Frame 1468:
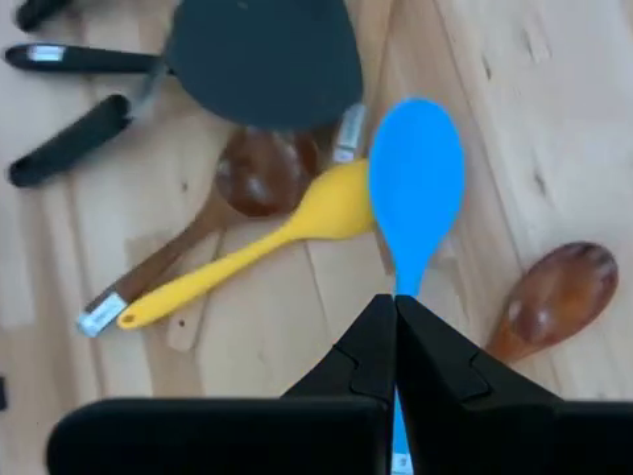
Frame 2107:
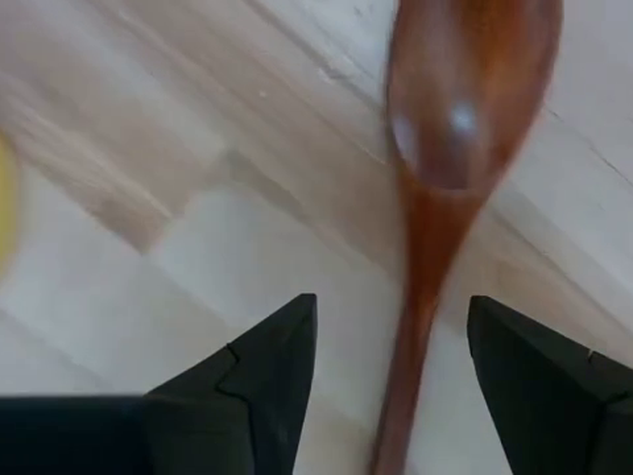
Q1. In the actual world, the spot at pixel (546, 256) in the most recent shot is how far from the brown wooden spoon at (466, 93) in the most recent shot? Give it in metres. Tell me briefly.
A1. They're about 0.053 m apart.

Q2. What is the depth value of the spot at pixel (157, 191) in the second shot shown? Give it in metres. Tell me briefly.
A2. 0.131 m or so.

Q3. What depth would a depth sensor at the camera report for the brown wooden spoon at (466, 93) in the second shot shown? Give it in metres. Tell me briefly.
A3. The depth is 0.111 m.

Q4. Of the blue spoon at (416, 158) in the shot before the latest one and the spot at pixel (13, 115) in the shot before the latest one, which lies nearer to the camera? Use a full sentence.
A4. The closer one is the blue spoon at (416, 158) in the shot before the latest one.

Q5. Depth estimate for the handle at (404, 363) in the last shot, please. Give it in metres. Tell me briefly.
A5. I'd say 0.130 m.

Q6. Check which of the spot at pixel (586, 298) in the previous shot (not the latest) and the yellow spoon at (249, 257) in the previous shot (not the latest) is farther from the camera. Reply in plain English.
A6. Farther: the yellow spoon at (249, 257) in the previous shot (not the latest)

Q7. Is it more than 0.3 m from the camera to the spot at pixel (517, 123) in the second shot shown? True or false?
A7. False.

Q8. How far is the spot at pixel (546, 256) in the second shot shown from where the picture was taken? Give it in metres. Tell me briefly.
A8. It's about 0.121 m away.

